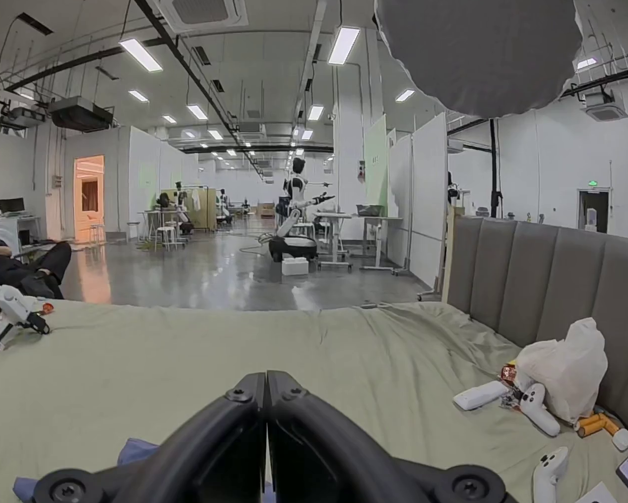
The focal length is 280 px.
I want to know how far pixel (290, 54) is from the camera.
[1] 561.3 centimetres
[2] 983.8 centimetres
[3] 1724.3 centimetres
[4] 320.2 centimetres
1
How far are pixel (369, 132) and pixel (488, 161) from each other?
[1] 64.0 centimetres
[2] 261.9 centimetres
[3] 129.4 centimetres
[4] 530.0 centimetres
4
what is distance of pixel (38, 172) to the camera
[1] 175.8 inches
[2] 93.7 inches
1
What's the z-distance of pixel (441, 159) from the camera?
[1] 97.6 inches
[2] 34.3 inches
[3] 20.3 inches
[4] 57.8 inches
1
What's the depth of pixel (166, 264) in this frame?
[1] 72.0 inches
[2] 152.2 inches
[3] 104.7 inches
2
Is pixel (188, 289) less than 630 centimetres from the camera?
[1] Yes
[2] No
1
